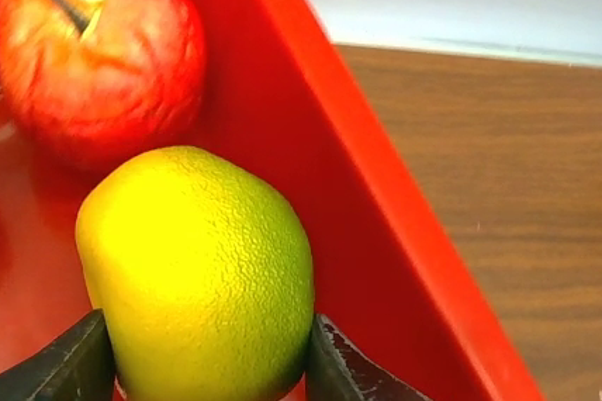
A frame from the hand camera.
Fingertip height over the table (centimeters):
4.2
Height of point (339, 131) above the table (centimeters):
7.7
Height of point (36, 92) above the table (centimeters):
5.9
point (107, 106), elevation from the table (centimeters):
6.0
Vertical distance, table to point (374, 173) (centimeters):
7.7
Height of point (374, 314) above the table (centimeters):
5.4
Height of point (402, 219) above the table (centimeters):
7.7
